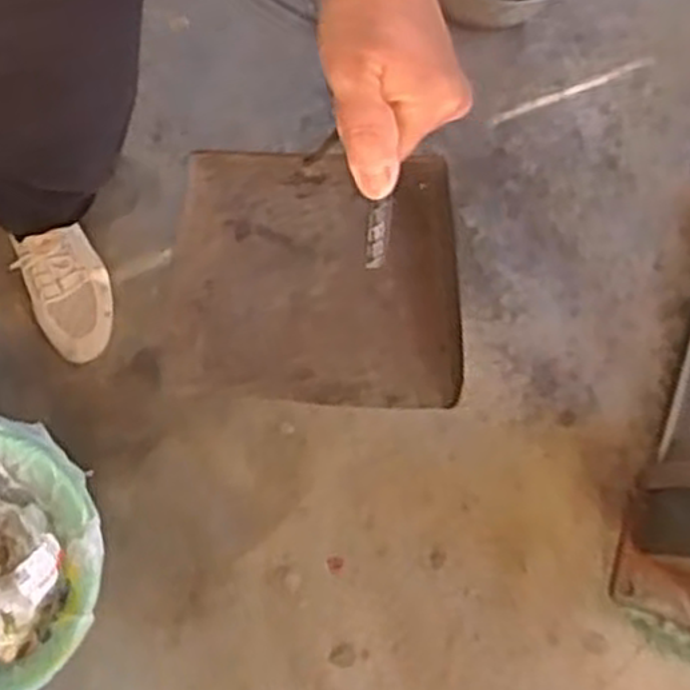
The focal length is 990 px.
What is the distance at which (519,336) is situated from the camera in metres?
1.322

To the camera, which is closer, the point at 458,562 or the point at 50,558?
the point at 50,558

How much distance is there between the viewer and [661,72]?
56.77 inches

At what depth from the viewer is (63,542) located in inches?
37.85

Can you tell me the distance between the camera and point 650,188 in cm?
141.0

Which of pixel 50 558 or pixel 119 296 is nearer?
pixel 50 558

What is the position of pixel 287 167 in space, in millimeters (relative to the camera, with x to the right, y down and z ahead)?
(-58, -176, 971)

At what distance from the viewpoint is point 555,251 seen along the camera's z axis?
4.453ft

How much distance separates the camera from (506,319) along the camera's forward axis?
52.05 inches

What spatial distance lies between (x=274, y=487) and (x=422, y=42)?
0.862 meters

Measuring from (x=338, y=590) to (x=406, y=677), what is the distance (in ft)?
0.386

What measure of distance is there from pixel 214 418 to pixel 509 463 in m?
0.359

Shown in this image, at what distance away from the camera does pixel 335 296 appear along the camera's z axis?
0.991 metres

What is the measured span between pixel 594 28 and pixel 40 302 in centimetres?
83.8

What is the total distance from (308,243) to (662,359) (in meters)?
0.583

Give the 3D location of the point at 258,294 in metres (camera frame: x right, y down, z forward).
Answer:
(-0.088, -0.051, 0.983)

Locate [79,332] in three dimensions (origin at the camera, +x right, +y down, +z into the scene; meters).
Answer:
(-0.327, -0.014, 1.191)

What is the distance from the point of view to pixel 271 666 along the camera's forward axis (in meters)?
1.192

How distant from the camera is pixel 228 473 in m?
1.228

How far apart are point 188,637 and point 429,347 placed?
0.464 metres
